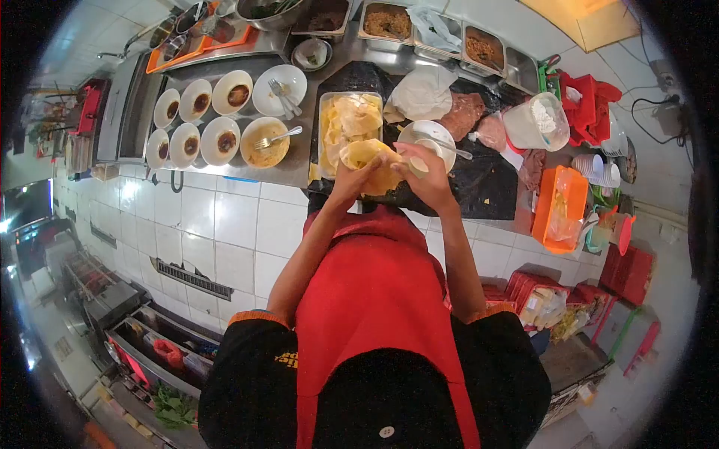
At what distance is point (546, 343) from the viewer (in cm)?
159.4

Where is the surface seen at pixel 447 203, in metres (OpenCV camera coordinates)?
(0.178, -0.042, 0.418)

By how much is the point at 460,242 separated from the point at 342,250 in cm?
23.9

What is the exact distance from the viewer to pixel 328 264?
1.407 feet

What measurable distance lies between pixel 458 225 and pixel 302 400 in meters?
0.400

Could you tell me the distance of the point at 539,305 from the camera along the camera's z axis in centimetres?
131.7

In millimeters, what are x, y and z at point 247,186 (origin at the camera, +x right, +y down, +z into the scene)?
(-785, -287, 1540)

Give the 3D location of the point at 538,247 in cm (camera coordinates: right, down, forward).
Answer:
(169.1, 20.2, 162.5)

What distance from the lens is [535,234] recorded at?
2.071 feet

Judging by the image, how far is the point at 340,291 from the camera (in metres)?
0.352

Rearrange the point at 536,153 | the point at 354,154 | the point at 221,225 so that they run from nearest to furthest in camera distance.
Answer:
1. the point at 354,154
2. the point at 536,153
3. the point at 221,225

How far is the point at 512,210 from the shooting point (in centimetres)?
66.8

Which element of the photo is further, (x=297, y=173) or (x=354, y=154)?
(x=297, y=173)

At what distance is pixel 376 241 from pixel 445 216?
0.154 m

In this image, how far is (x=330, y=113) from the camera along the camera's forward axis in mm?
559

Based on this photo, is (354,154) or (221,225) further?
(221,225)

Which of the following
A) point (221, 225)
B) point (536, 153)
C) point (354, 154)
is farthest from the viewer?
point (221, 225)

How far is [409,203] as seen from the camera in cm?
68.4

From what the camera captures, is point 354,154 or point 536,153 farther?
point 536,153

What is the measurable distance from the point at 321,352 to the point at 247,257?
1634mm

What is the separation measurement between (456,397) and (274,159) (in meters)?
0.670

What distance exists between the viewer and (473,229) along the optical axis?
1.591m

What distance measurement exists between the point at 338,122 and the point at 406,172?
253 mm
